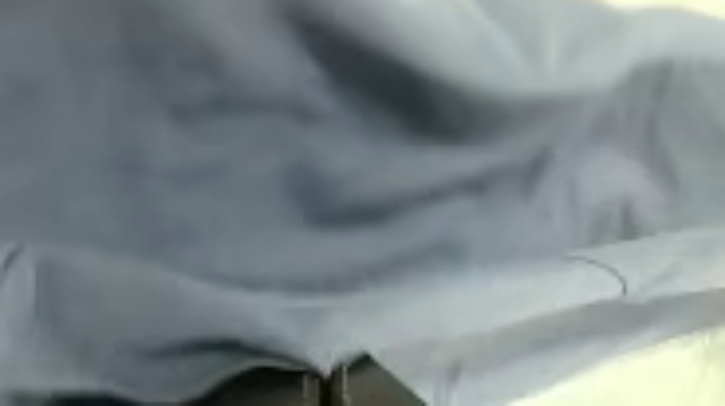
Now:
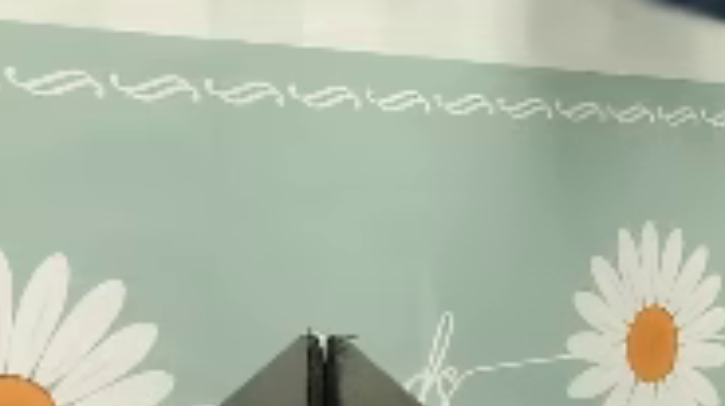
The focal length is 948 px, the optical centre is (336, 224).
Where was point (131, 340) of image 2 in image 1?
out of view
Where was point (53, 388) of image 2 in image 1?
out of view
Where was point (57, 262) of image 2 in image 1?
out of view
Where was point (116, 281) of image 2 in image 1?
out of view
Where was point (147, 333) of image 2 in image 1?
out of view
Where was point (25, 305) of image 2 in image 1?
out of view
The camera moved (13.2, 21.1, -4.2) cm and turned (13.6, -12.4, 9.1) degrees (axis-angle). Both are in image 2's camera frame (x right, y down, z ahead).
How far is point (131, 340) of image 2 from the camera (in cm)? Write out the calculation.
In image 1: out of view, so can't triangulate
Estimated depth: about 32.5 cm
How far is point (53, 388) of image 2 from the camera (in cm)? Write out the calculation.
In image 1: out of view, so can't triangulate
Estimated depth: about 31.0 cm
